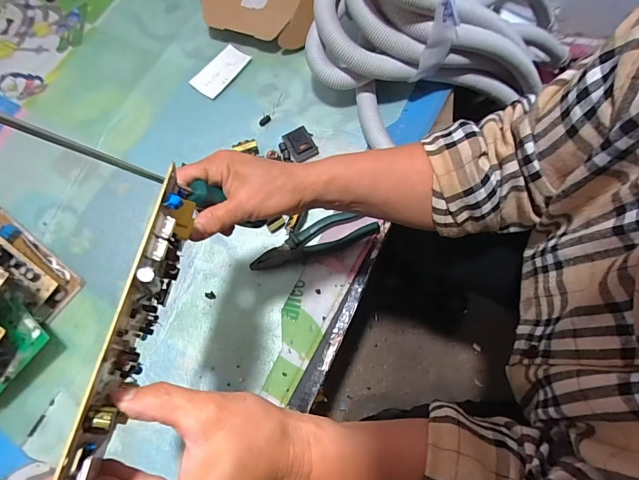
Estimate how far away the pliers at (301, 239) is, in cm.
57.8
